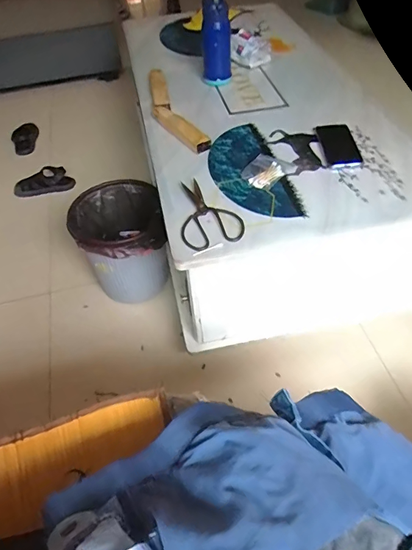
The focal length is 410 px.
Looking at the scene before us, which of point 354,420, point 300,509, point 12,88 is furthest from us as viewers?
point 12,88

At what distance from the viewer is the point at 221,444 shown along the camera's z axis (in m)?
0.38

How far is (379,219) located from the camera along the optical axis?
30.62 inches

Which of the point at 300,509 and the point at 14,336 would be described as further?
the point at 14,336

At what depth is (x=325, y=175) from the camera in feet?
2.86

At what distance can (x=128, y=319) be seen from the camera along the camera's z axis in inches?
43.99

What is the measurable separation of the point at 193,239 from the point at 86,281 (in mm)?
566

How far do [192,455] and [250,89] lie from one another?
1059 mm

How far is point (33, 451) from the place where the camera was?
50.4 centimetres

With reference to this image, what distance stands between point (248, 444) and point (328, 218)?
0.54 meters

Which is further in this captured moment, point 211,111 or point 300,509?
point 211,111

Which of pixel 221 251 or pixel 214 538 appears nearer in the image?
pixel 214 538

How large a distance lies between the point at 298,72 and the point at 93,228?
0.76 metres

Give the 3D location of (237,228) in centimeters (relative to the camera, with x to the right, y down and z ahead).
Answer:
(5.9, -8.6, 77.0)

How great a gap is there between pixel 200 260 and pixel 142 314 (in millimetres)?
429

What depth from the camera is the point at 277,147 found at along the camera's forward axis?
953mm

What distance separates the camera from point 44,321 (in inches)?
44.67

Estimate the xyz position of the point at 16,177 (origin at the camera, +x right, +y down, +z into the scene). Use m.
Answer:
(-0.819, -0.421, 1.774)

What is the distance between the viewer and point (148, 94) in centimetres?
115.8

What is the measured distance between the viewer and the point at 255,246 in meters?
0.75

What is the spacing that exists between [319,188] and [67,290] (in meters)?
0.76

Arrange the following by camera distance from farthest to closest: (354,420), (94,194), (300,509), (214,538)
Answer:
(94,194)
(354,420)
(300,509)
(214,538)

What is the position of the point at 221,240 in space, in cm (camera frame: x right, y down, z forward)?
(2.8, -6.3, 74.4)
